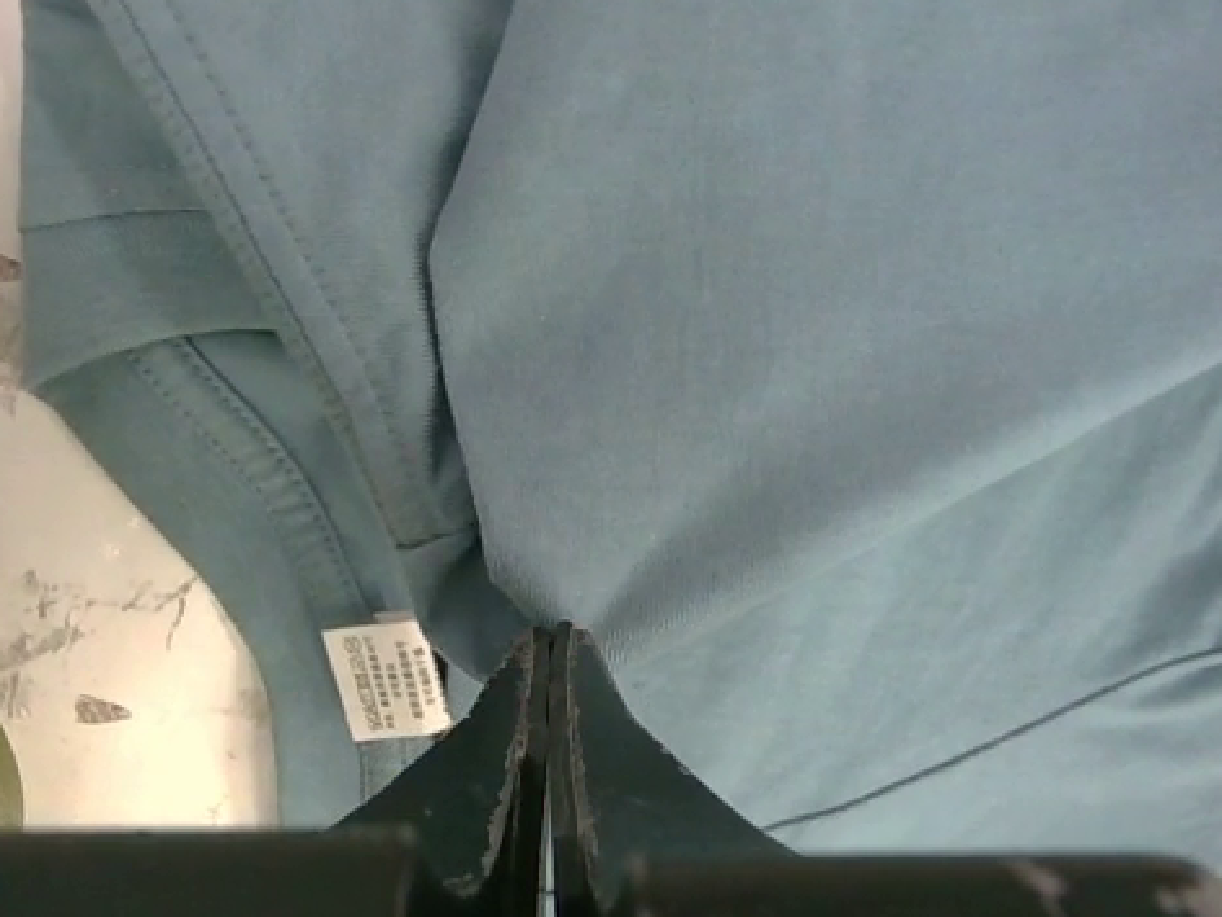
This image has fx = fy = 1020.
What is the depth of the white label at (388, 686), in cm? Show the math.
True size ≈ 2.3 cm
Endpoints: (373, 624), (401, 737)
Size in pixels = √((401 - 373)² + (737 - 624)²) = 116 px
Depth = focal length × true size / size in pixels = 1020 × 2.3 / 116 = 20.2 cm
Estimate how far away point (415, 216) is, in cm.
17.0
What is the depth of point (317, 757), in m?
0.211
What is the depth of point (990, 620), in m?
0.242
